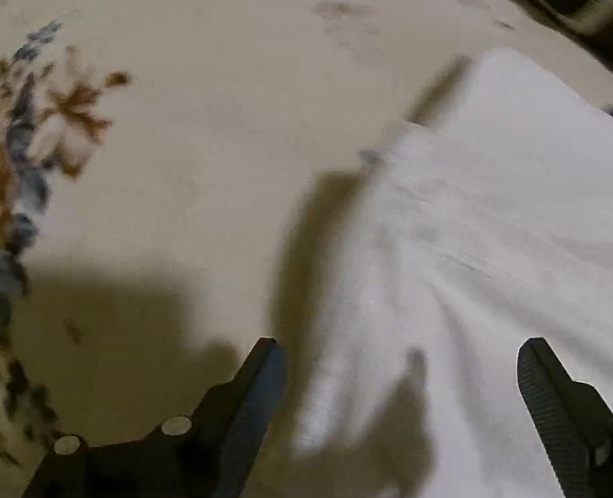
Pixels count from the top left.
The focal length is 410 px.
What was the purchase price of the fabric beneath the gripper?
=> The purchase price of the fabric cannot be determined from the photograph.
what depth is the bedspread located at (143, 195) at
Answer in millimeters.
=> about 169 mm
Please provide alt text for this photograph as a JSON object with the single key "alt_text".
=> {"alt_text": "A rumpled white cloth lies on a cream fabric with a blue and rust floral pattern, viewed from above a dark gripper."}
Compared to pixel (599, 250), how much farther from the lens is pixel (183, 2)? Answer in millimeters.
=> about 31 mm
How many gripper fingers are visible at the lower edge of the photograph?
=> Two gripper fingers are visible.
